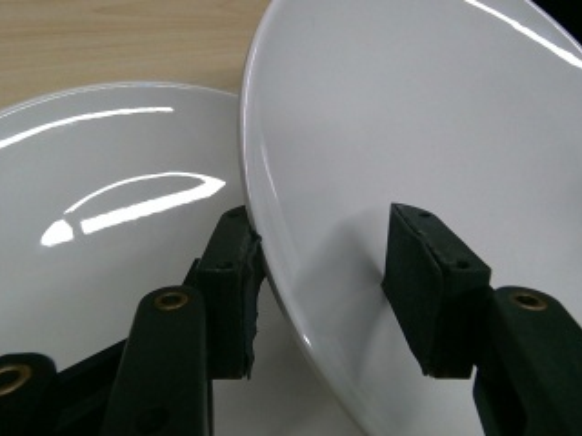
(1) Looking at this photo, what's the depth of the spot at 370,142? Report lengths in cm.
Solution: 11.1
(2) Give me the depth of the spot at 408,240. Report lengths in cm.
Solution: 8.3
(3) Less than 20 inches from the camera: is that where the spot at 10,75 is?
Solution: yes
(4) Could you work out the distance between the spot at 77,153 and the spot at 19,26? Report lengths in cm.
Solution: 8.4
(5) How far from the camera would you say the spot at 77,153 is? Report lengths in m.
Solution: 0.151
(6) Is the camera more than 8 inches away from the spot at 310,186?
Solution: no
